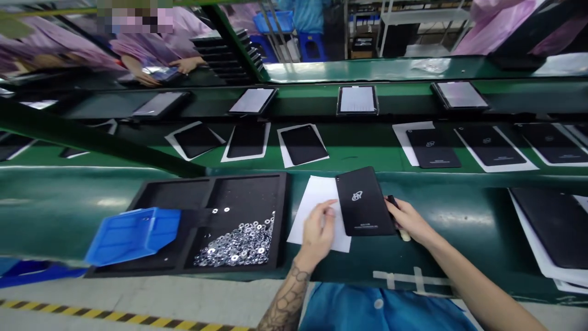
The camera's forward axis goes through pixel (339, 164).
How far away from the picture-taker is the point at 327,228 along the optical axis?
0.948ft

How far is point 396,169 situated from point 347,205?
213 mm

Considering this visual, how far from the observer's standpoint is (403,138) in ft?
1.69

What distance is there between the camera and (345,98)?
60.9 centimetres

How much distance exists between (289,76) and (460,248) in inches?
98.28

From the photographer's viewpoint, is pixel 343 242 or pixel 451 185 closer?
pixel 343 242

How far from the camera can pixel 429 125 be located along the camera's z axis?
535 millimetres

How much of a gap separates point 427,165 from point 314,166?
0.36 m

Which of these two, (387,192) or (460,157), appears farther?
(460,157)

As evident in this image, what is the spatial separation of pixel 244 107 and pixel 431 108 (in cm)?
129.1

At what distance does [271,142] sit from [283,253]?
17.81 inches

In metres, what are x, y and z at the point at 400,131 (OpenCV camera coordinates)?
(0.225, -0.161, 0.531)

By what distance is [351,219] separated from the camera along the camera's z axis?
35.7 centimetres

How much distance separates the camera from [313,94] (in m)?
0.64

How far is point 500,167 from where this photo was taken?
0.43 m

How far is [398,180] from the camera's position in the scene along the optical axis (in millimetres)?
415

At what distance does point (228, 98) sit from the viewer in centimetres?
66.9

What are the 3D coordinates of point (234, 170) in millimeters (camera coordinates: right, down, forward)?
(-341, 27, 465)

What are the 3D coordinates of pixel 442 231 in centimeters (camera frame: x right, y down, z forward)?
(25.6, 22.2, 35.8)

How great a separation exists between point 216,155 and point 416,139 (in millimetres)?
732

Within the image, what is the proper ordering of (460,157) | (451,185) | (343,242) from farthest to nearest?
(460,157) > (451,185) > (343,242)

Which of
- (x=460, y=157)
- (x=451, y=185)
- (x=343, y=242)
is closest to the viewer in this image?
(x=343, y=242)
